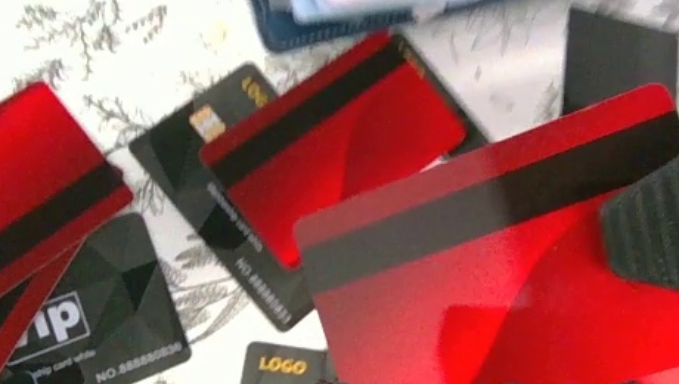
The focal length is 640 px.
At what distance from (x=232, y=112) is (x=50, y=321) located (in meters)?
0.09

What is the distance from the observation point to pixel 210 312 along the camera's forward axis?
22.3 cm

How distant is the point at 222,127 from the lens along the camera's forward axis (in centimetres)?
23.5

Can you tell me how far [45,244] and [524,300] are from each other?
16.2 centimetres

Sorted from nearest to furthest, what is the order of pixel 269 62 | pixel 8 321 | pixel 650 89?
1. pixel 650 89
2. pixel 8 321
3. pixel 269 62

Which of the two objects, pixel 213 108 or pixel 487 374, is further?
pixel 213 108

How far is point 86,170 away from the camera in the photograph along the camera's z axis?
226 mm

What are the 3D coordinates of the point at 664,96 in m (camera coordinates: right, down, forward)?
(0.065, -0.019, 0.121)

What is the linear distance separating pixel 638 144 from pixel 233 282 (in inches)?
5.78

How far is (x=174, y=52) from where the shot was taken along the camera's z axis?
9.37 inches

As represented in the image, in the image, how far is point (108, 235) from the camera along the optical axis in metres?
0.22

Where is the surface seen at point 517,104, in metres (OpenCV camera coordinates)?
(0.072, -0.035, 0.250)

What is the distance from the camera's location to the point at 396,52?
0.25m

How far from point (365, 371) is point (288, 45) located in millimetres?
141

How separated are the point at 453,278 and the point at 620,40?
180 millimetres

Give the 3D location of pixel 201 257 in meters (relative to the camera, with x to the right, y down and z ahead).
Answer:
(-0.047, 0.023, 0.226)

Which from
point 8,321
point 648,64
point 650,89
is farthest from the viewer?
point 648,64

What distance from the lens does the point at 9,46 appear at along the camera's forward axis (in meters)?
0.23

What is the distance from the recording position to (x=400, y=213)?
0.452 ft

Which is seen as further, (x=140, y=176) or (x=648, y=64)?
(x=648, y=64)

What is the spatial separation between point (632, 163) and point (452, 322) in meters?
0.05

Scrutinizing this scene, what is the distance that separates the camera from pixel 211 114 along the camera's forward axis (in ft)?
0.77

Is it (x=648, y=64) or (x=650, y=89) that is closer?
(x=650, y=89)
